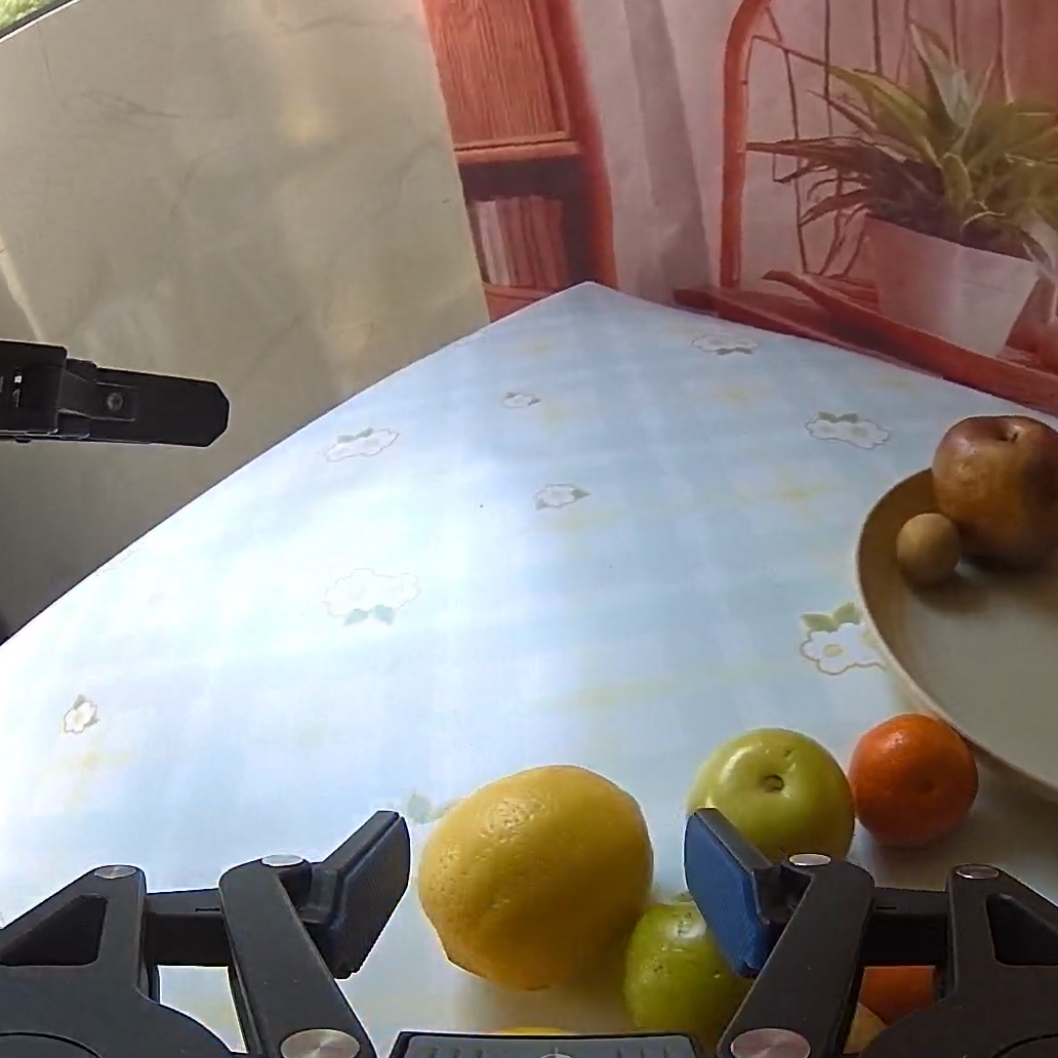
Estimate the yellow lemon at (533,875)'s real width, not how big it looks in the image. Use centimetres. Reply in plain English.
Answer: Around 5.8 cm across.
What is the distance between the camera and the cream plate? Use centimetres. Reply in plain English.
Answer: Roughly 24.4 cm from the viewpoint.
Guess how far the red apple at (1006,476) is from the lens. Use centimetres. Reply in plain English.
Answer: The camera is 25.0 cm from the red apple at (1006,476).
